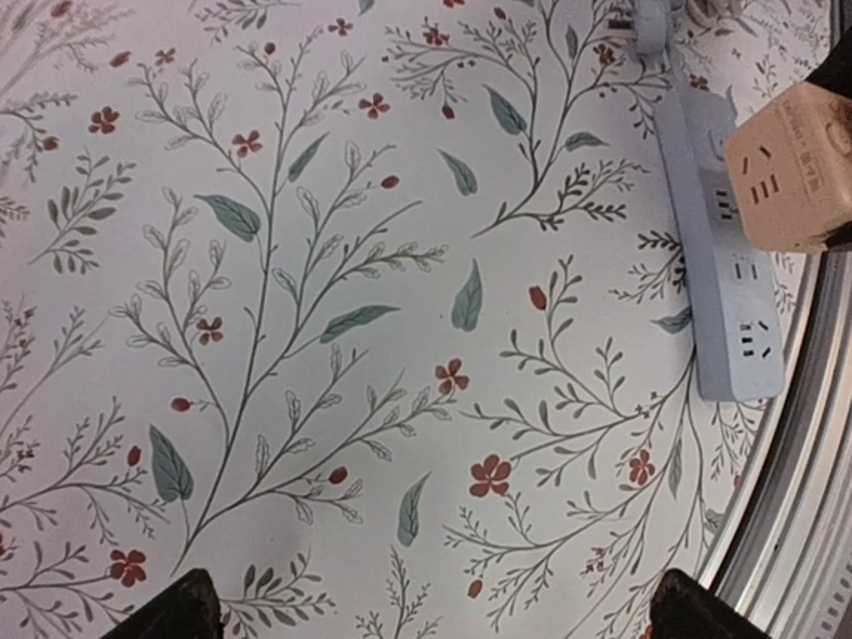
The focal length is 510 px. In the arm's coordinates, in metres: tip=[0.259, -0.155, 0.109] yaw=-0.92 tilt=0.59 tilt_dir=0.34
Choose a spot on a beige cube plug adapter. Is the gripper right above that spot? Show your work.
Beige cube plug adapter: pixel (809, 172)
Going straight down, the gripper lands at: (381, 506)
Error right in the image ≈ 0.145 m
Error up in the image ≈ 0.125 m
Image right, in the arm's axes = (cos(yaw), sin(yaw)) = (cos(-0.92), sin(-0.92)) = (0.606, -0.796)
Image up, in the arm's axes = (-sin(yaw), cos(yaw)) = (0.796, 0.606)
Move = error right × image right + error up × image up = 0.145 × (0.606, -0.796) + 0.125 × (0.796, 0.606) = (0.187, -0.040) m
Goal = tip + move = (0.259, -0.155) + (0.187, -0.040) = (0.446, -0.195) m
Length of the move = √(0.187² + (-0.040)²) = 0.191 m
Lined up (within 0.02 m)? 0.191 ≥ 0.02, so no
